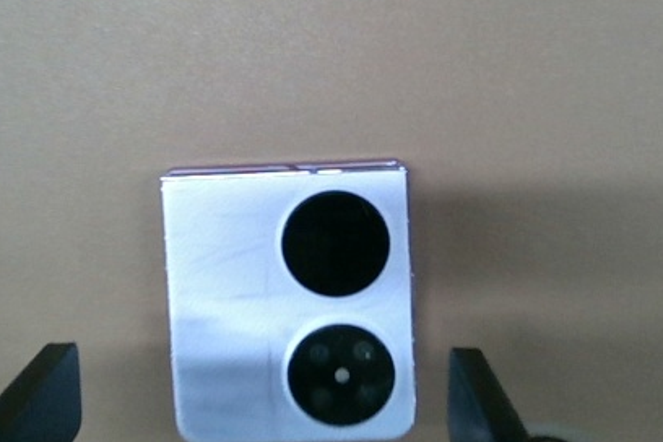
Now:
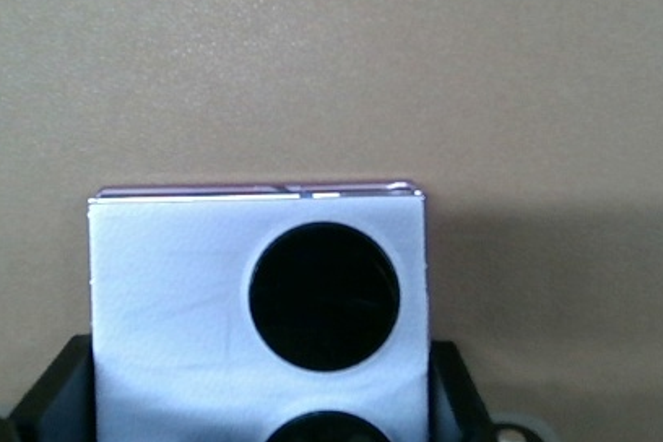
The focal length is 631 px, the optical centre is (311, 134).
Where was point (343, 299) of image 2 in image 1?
[346, 244]
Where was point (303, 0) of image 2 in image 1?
[315, 19]
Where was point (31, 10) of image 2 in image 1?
[104, 24]
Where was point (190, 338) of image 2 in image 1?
[235, 272]
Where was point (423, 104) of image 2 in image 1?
[406, 100]
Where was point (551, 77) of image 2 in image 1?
[503, 80]
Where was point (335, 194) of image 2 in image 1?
[338, 170]
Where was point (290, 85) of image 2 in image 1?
[305, 84]
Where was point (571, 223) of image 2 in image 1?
[515, 190]
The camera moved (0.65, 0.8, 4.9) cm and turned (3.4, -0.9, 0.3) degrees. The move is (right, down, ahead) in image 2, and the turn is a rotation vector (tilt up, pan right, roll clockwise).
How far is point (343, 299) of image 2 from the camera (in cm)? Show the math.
Match in image 1: (346, 244)
Lens distortion: small
With the camera's turn undone = (346, 244) rotated by (-3.4, 0.9, -0.3) degrees = (357, 283)
Shift in y = 283 - 299 = -16 px
Pixels from centre = 283 - 134 = 149 px
Depth = (focal length * move down - pixels from centre * move ahead) / shift = (631 * 0.8 - 149 * 4.9) / (-16) = (504.8 - 730.1) / (-16) = -225.3 / (-16) = 14.1 cm
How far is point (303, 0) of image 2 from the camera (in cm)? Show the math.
Match in image 1: (315, 19)
Lens distortion: small
With the camera's turn undone = (315, 19) rotated by (-3.4, 0.9, -0.3) degrees = (324, 57)
Shift in y = 57 - 0 = 57 px
Pixels from centre = 57 - 134 = -77 px
Depth = (focal length * move down - pixels from centre * move ahead) / shift = (631 * 0.8 - (-77) * 4.9) / 57 = (504.8 - (-377.3)) / 57 = 882.1 / 57 = 15.5 cm
